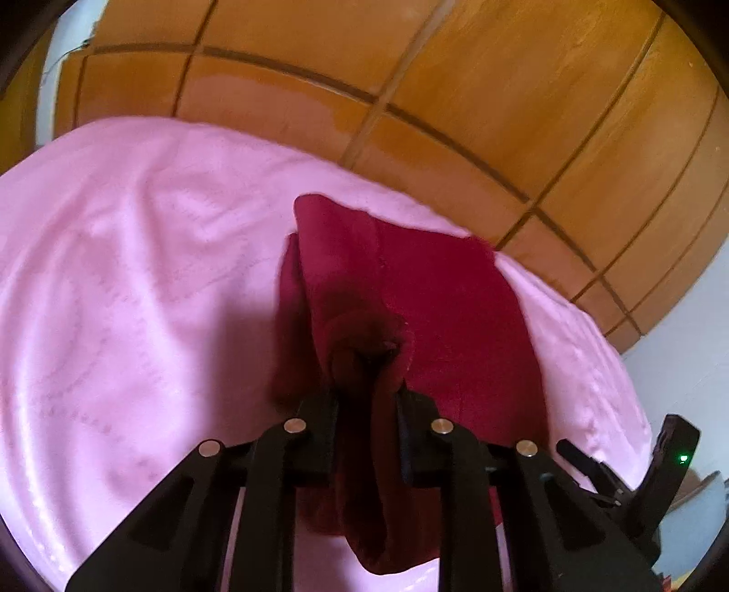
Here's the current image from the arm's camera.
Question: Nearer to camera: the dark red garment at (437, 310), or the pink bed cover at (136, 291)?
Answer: the pink bed cover

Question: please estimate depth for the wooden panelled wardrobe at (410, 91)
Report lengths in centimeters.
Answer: around 35.3cm

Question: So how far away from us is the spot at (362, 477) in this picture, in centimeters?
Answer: around 8.9cm

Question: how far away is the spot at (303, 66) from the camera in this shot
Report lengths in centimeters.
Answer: around 31.2cm

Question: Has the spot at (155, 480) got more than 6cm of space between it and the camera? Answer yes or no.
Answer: yes

